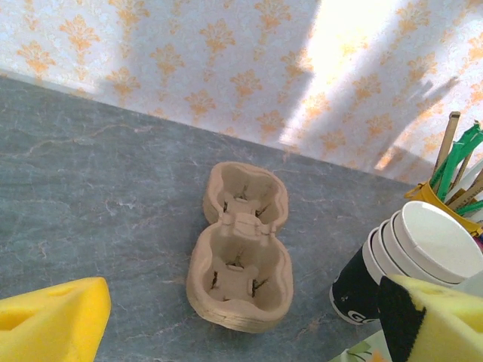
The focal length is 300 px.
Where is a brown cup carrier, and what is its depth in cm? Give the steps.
Location: (240, 279)
Endpoints: (199, 238), (289, 256)
Span in the image = √((289 − 199)² + (256 − 238)²) = 92 px
Actual span ≈ 10.1 cm
Depth = focal length × actual span ÷ span in the image = 300 × 10.1 ÷ 92 = 32.9 cm
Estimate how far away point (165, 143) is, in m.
0.505
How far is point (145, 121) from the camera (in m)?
0.529
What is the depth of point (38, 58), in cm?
50.2
